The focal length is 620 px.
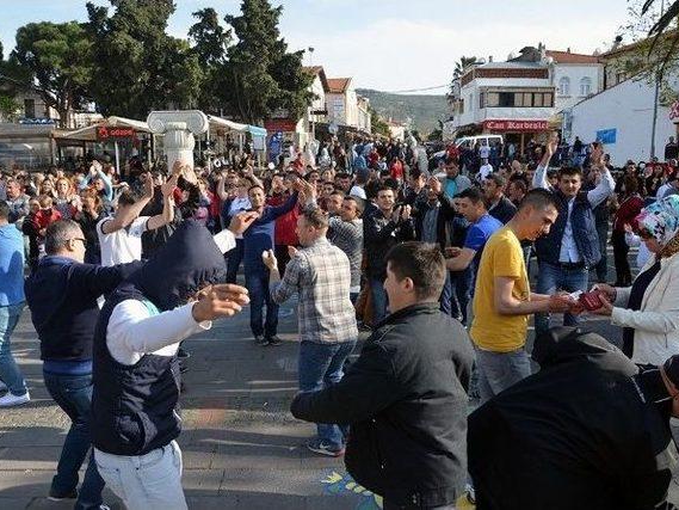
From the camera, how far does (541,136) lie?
51516mm

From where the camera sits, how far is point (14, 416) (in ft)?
17.2

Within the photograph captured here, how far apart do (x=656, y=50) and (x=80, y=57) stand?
39.6 meters

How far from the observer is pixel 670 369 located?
6.43ft

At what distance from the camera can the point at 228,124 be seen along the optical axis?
21043 millimetres

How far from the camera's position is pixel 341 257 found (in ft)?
14.7

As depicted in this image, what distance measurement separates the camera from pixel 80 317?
3.64 m

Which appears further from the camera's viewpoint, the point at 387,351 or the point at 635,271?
the point at 635,271

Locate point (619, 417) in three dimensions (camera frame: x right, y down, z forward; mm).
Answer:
(848, 491, 1883)

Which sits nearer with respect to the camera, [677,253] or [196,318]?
[196,318]

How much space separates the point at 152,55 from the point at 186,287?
3208 cm

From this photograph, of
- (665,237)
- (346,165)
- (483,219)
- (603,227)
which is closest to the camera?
(665,237)

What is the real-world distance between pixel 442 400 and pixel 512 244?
1.47 meters

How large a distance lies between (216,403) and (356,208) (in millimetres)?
2428

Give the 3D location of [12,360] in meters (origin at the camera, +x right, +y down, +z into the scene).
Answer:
(-2.88, 0.92, 5.48)

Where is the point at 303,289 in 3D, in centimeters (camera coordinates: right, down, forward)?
(-25, 24, 435)

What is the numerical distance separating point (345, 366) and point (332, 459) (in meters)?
1.48

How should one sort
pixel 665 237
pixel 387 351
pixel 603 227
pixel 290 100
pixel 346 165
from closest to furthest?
pixel 387 351
pixel 665 237
pixel 603 227
pixel 346 165
pixel 290 100

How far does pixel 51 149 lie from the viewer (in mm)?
22693

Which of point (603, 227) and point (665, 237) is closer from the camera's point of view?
point (665, 237)

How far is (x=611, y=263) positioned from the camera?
11567 mm

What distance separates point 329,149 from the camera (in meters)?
29.5

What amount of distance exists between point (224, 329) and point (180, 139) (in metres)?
9.10
